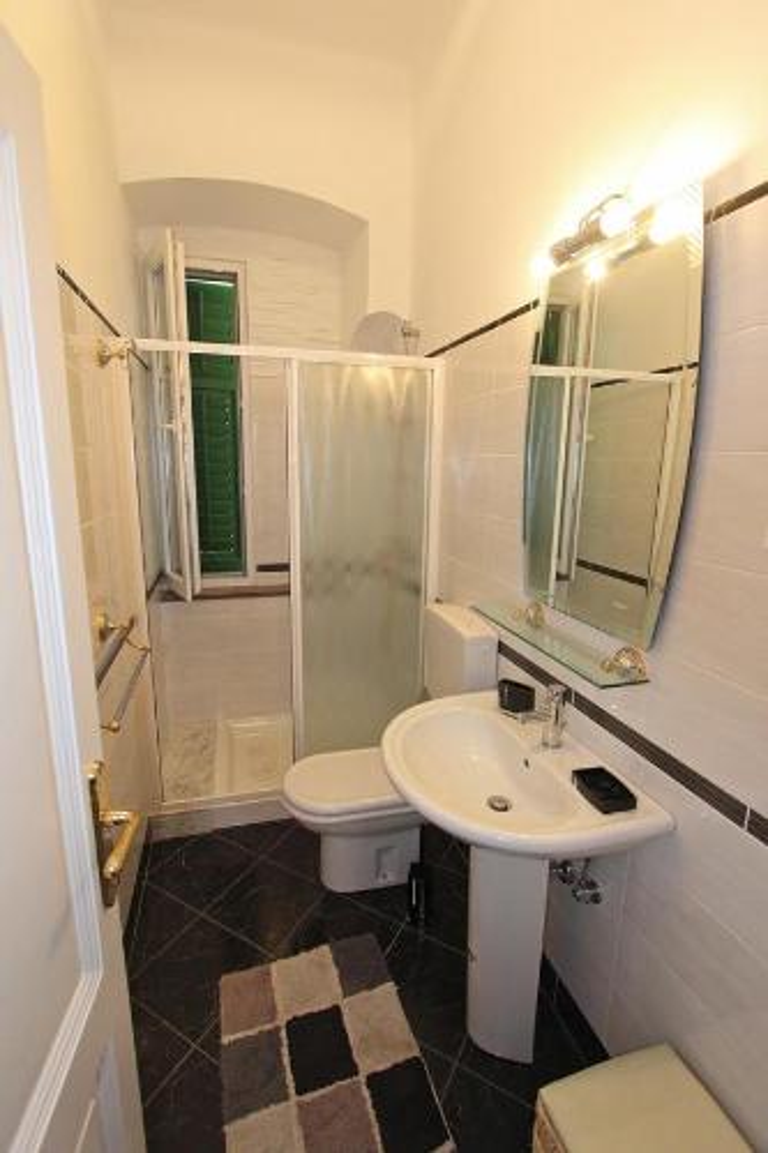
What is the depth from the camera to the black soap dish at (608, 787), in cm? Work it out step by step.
Edges: (580, 767), (629, 812)
True size parallel to the image plane ≈ 14.4 cm
Size in pixels = sqrt((629 - 580)^2 + (812 - 767)^2) = 67 px
Focal length ≈ 560 px
Depth = focal length * true size / size in pixels = 560 * 14.4 / 67 = 120.4 cm
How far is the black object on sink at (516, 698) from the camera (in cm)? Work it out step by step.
Edges: (498, 696), (535, 696)
True size parallel to the image plane ≈ 10.6 cm
Size in pixels = 535 - 498 = 37 px
Depth = focal length * true size / size in pixels = 560 * 10.6 / 37 = 160.4 cm
